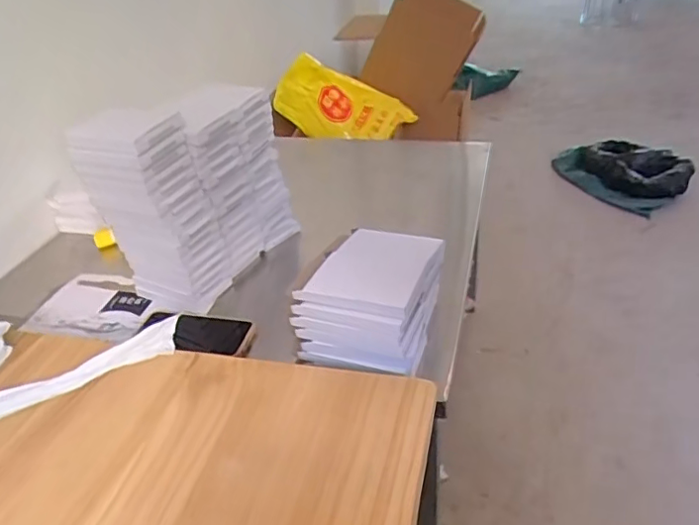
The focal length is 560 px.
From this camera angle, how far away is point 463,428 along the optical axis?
1.22m

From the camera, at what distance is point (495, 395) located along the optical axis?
4.246 ft

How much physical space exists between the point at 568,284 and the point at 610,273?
0.16 m

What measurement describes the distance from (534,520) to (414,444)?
62.6cm

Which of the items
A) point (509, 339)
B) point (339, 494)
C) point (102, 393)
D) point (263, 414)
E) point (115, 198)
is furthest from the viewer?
point (509, 339)

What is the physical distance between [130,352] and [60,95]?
0.82m

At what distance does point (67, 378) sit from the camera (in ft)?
2.14

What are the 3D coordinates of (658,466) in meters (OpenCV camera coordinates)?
(0.610, 0.401, 1.099)

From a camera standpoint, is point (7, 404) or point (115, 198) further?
point (115, 198)

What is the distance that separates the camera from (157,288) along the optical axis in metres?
0.87

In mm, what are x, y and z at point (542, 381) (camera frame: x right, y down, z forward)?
(451, 280, 1307)

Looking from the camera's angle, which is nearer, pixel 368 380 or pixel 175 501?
pixel 175 501

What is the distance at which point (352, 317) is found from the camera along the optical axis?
0.64 meters

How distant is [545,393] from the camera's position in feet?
4.19

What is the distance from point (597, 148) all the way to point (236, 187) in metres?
1.74

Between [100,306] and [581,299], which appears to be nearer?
[100,306]

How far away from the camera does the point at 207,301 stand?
866mm

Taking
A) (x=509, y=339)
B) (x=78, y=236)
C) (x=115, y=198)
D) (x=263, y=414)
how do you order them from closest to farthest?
1. (x=263, y=414)
2. (x=115, y=198)
3. (x=78, y=236)
4. (x=509, y=339)

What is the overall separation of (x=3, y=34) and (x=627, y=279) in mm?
1637

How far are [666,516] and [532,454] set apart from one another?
0.25m

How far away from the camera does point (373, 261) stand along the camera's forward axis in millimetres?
720

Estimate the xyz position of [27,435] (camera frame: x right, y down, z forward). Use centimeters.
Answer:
(-34.6, 18.6, 59.9)

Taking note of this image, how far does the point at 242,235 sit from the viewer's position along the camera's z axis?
0.91 metres
